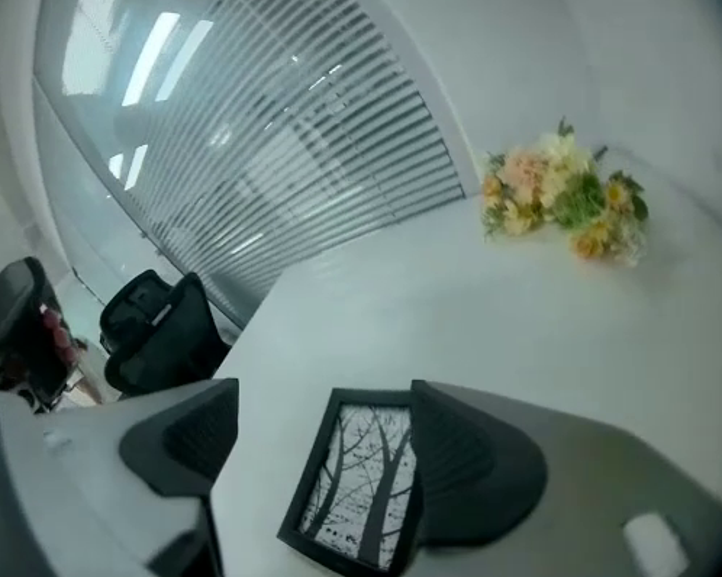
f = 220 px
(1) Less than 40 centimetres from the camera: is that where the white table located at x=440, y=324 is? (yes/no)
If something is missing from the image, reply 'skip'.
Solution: Yes.
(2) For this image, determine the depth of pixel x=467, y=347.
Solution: 20.2 centimetres.
